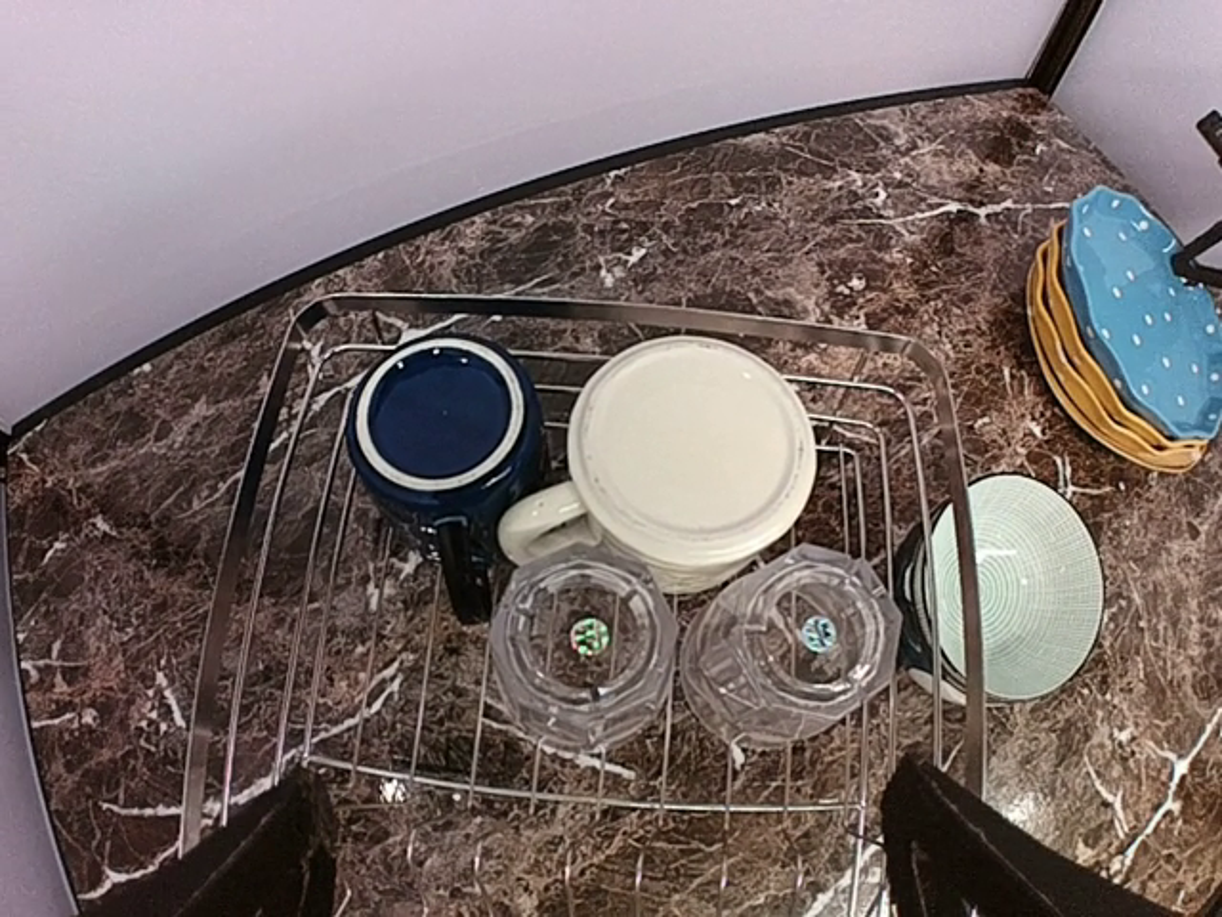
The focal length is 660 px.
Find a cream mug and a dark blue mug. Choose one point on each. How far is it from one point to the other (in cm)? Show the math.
Cream mug: at (690, 434), depth ≈ 25.8 cm
Dark blue mug: at (443, 430), depth ≈ 25.9 cm
Offset in the image plane ≈ 9.9 cm
Depth offset = 25.9 − 25.8 = 0.1 cm
Straight-line distance = √(offset in the image plane² + depth offset²) = √(9.9² + 0.1²) = 9.9 cm
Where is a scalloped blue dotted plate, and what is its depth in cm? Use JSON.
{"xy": [1152, 329], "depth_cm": 34.4}
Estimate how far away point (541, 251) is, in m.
0.438
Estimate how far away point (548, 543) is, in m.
0.271
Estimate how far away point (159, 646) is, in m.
0.328
